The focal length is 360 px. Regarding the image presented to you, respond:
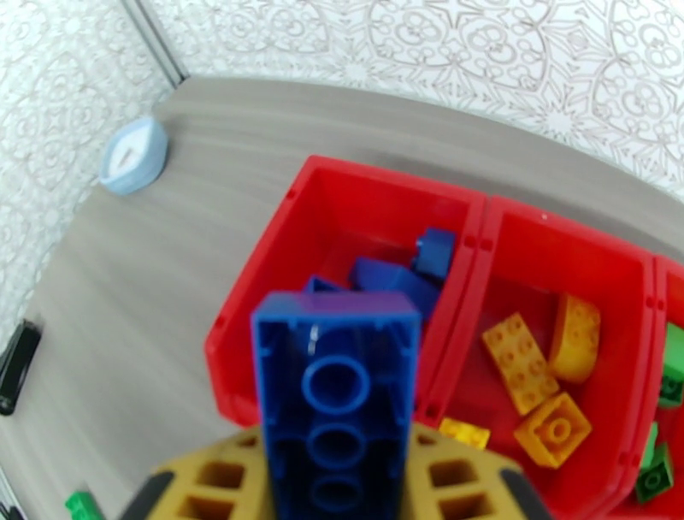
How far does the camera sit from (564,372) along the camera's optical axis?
0.19 meters

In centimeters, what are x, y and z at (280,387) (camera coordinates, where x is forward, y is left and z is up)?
(7.1, 1.2, -2.6)

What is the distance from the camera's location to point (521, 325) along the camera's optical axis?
0.707ft

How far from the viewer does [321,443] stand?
69 mm

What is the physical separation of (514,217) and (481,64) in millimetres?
208

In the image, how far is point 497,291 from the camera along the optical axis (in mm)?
242

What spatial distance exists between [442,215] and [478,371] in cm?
10.7

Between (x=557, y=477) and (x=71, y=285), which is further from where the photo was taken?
(x=71, y=285)

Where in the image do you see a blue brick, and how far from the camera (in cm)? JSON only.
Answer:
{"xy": [337, 375], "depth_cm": 7.6}

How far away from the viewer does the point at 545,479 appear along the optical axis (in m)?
0.17

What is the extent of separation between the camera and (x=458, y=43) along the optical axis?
0.29 metres

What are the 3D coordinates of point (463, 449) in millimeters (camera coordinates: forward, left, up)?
(70, -29, -43)

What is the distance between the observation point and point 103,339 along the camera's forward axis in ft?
0.98

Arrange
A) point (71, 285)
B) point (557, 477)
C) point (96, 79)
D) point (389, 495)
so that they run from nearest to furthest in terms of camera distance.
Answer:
point (389, 495), point (557, 477), point (71, 285), point (96, 79)

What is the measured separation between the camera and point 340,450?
0.224 ft

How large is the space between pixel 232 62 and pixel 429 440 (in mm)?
551

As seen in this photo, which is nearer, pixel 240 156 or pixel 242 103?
pixel 240 156

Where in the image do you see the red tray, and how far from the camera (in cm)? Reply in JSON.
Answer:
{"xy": [256, 281], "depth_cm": 20.6}

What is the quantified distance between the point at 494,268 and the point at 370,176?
0.11m
